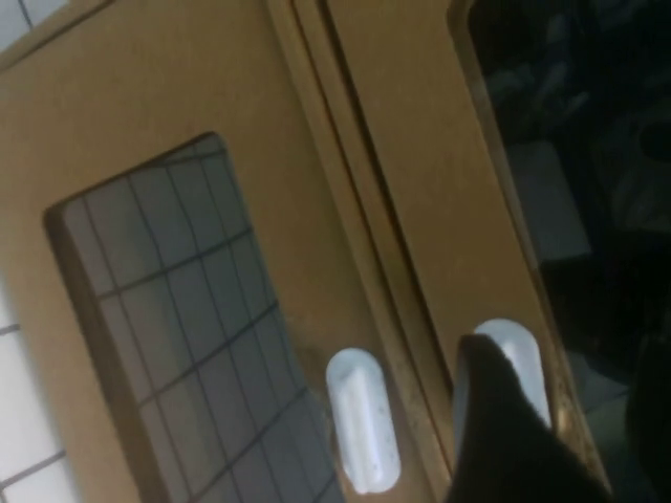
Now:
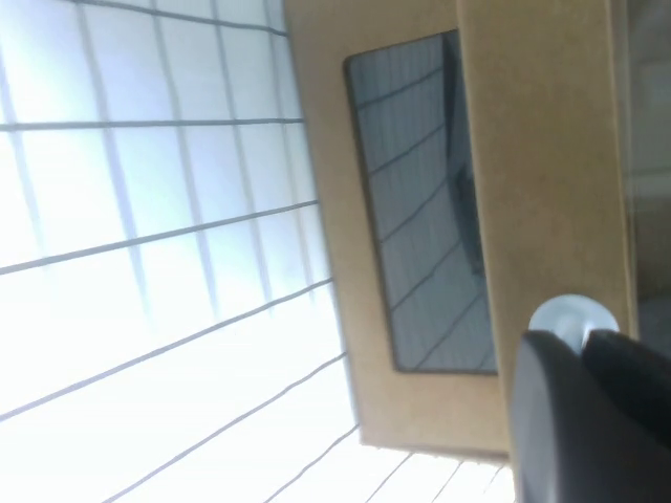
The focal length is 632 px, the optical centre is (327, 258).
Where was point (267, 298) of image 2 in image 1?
out of view
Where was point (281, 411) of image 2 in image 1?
out of view
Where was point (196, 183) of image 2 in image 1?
out of view
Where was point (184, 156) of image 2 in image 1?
out of view
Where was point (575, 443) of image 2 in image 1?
on the gripper
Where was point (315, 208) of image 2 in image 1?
[54, 466]
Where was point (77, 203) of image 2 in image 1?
out of view
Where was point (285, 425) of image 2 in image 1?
out of view
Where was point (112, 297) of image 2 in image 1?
out of view
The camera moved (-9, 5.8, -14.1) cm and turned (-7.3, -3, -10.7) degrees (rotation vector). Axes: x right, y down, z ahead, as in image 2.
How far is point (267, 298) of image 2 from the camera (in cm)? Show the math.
In image 1: out of view, so can't triangulate
Depth ≈ 34.2 cm
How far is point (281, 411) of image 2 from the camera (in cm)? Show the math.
In image 1: out of view, so can't triangulate
Depth ≈ 34.3 cm
